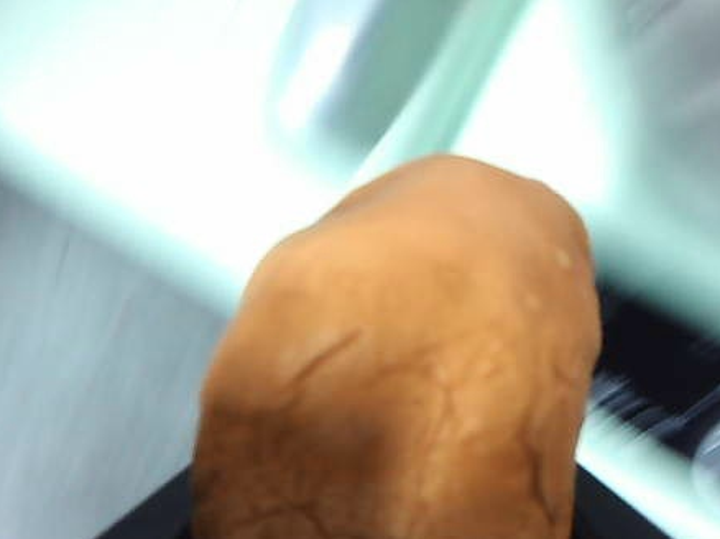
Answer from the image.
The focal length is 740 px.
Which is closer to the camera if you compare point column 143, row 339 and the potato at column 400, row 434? the potato at column 400, row 434
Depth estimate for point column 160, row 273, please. approx. 13.9 inches
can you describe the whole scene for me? a lumpy, rounded thing with creases on its surface fills much of the lower middle of the view, very close to the camera. behind it is a blurry mix of bright white and pale green shapes, with grey areas to the left and upper right. there's also a dark patch over on the right side.
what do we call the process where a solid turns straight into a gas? sublimation
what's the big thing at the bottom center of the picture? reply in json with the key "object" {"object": "a lumpy orange-brown thing that looks like a potato or sweet potato"}
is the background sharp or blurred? the background is heavily blurred, with streaks that look like motion.
